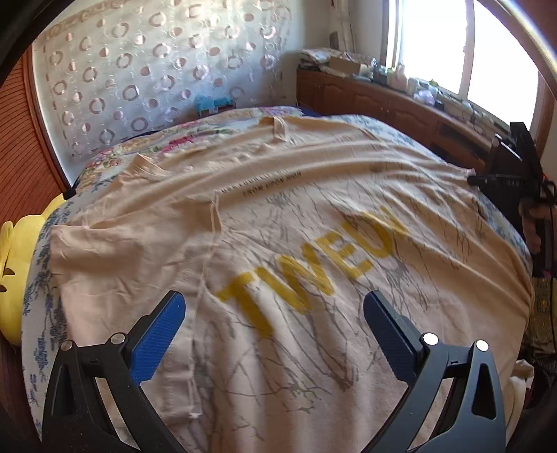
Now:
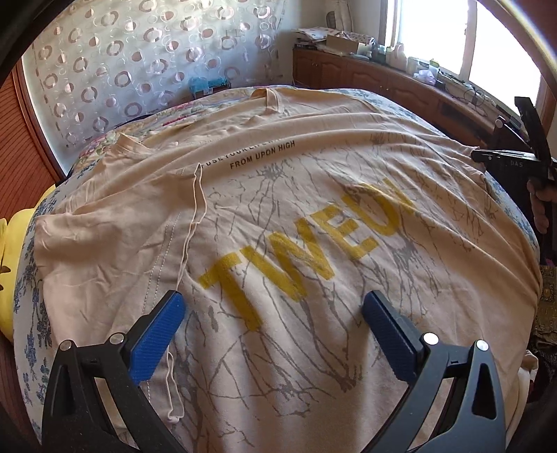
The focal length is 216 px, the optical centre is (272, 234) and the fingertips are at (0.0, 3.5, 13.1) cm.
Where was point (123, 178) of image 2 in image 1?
[142, 198]
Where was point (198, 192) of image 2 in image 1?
[215, 217]
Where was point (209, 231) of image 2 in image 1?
[226, 252]
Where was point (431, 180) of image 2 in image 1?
[424, 206]
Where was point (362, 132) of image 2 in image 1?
[362, 162]
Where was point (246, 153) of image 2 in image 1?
[257, 182]
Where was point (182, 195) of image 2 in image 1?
[200, 219]
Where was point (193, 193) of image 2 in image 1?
[211, 218]
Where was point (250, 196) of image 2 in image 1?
[261, 222]
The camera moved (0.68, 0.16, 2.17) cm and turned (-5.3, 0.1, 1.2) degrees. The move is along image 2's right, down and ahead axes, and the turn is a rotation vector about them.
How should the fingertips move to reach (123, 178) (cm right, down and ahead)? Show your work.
Match in image 1: (142, 198)
Lens distortion: too large to triangulate
Estimated depth: about 17.0 cm
Right of the camera: about -14.7 cm
Down from the camera: about -5.5 cm
Offset = (right, down, depth) - fingertips = (-14.7, -5.5, 17.0) - (0.0, 3.5, 13.1) = (-14.7, -9.0, 3.9) cm
Is that point where the fingertips would close? no
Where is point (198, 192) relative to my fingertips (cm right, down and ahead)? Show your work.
Match in image 1: (215, 217)
Lens distortion: too large to triangulate
Estimated depth: about 15.1 cm
Right of the camera: about -5.5 cm
Down from the camera: about -3.1 cm
Offset = (right, down, depth) - fingertips = (-5.5, -3.1, 15.1) - (0.0, 3.5, 13.1) = (-5.5, -6.6, 2.0) cm
Is that point where the fingertips would close? no
